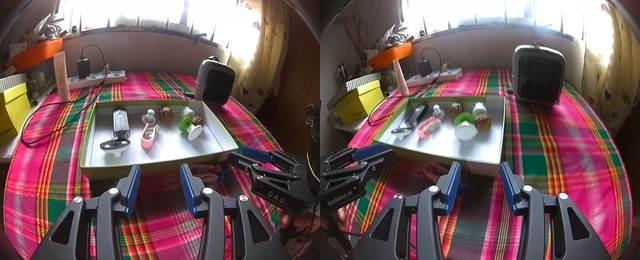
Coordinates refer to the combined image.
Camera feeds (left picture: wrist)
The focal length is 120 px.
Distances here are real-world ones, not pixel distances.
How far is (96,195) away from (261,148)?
1.222 feet

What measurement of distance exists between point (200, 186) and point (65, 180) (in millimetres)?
178

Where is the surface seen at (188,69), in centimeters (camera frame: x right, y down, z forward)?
(16.0, -36.7, 59.3)

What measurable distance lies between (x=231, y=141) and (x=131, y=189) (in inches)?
7.47

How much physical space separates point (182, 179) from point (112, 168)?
7.8cm

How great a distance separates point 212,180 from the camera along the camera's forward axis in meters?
0.16

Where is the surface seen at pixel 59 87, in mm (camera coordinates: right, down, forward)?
(-269, -129, 231)

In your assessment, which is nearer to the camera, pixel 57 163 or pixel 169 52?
pixel 57 163

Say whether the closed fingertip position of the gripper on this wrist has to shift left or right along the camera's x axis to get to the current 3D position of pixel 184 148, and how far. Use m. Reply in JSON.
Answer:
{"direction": "right", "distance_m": 0.043}

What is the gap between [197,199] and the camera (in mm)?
71

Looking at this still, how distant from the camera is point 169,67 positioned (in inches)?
22.24

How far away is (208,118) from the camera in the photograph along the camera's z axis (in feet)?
0.85

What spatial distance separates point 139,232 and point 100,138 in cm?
15.8

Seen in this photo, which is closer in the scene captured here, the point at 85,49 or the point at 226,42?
the point at 85,49

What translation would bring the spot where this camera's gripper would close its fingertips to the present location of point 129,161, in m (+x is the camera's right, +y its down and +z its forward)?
(-0.044, 0.003, 0.046)

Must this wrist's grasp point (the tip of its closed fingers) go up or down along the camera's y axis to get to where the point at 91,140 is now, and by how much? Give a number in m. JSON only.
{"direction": "up", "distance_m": 0.026}

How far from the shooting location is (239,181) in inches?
6.87

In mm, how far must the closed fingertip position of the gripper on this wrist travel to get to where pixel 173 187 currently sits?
49

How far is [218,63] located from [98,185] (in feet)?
1.23

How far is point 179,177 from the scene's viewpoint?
171 mm

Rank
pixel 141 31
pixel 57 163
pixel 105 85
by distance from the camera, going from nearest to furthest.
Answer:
pixel 57 163, pixel 105 85, pixel 141 31

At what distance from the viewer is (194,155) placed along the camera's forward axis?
0.667 feet

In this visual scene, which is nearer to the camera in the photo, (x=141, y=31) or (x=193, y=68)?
(x=141, y=31)

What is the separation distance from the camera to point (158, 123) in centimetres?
24.6

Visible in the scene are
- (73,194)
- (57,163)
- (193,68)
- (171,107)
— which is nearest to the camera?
(73,194)

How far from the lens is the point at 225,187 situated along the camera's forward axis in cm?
16.5

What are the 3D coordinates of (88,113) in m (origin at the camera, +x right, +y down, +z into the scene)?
(-0.160, -0.050, 0.242)
